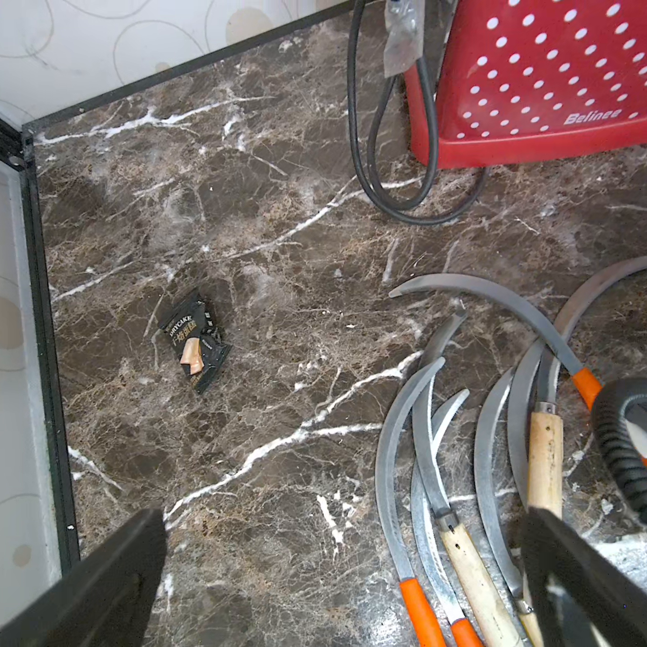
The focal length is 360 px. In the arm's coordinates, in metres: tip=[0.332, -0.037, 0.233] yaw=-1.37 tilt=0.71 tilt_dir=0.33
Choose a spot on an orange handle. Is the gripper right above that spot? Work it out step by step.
Orange handle: pixel (422, 616)
Where the gripper would land: (375, 447)
Offset right in the image ≈ 0.034 m
Offset up in the image ≈ -0.116 m
Image right, in the arm's axes = (cos(yaw), sin(yaw)) = (cos(-1.37), sin(-1.37)) = (0.199, -0.980)
Image up, in the arm's axes = (-sin(yaw), cos(yaw)) = (0.980, 0.199)
Move = offset right * image right + offset up * image up = 0.034 * (0.199, -0.980) + (-0.116) * (0.980, 0.199) = (-0.107, -0.056) m
New position = tip + move = (0.332, -0.037) + (-0.107, -0.056) = (0.225, -0.093) m
Distance to move = sqrt((-0.107)^2 + (-0.056)^2) = 0.121 m
Lined up (within 0.02 m)? 0.121 >= 0.02, so no
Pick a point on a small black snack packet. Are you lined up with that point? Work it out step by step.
Small black snack packet: pixel (192, 329)
Where the gripper would land: (375, 447)
Offset right in the image ≈ -0.162 m
Offset up in the image ≈ 0.098 m
Image right, in the arm's axes = (cos(yaw), sin(yaw)) = (cos(-1.37), sin(-1.37)) = (0.199, -0.980)
Image up, in the arm's axes = (-sin(yaw), cos(yaw)) = (0.980, 0.199)
Move = offset right * image right + offset up * image up = -0.162 * (0.199, -0.980) + 0.098 * (0.980, 0.199) = (0.064, 0.178) m
New position = tip + move = (0.332, -0.037) + (0.064, 0.178) = (0.396, 0.141) m
Distance to move = sqrt(0.064^2 + 0.178^2) = 0.189 m
Lined up (within 0.02 m)? 0.189 >= 0.02, so no
